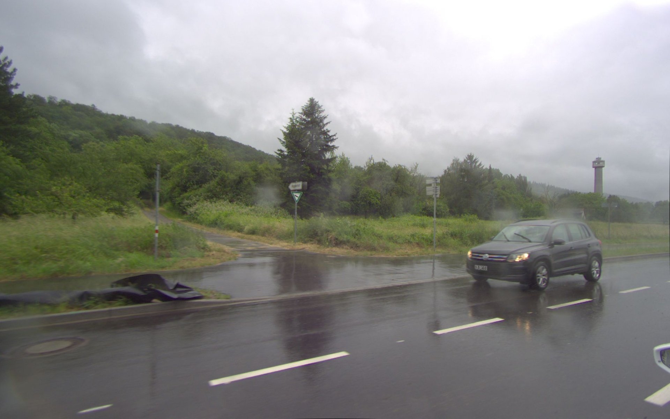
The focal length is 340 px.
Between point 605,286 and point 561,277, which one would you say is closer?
point 561,277

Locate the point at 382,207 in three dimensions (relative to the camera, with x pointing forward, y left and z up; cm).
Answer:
(6312, -828, 79)

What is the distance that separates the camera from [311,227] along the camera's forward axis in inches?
677

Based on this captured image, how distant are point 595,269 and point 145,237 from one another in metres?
13.2

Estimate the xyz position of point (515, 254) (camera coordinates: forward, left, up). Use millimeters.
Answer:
(8507, -4408, -998)

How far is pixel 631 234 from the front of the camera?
27.7m

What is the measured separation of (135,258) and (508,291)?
32.3 ft

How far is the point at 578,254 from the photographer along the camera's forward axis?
8946 millimetres

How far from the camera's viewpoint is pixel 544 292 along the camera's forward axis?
26.8ft

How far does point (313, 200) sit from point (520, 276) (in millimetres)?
42234

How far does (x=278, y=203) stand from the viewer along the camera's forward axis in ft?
151

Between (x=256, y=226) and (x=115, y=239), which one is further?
(x=256, y=226)

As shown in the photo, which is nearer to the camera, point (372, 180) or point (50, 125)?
point (372, 180)

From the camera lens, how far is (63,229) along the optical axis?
9.91m

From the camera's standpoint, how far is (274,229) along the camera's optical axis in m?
19.8

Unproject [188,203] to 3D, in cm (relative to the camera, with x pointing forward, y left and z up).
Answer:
(4173, 1804, 103)

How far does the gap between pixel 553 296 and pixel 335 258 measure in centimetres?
934

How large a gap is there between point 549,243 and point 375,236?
10201mm

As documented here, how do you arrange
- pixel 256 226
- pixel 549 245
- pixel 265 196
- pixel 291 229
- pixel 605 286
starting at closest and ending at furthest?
pixel 549 245, pixel 605 286, pixel 291 229, pixel 256 226, pixel 265 196

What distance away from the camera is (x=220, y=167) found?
51028mm

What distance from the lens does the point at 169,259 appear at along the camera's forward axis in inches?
396

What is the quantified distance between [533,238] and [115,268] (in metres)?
10.6

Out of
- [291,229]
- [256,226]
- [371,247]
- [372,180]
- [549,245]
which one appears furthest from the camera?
[372,180]
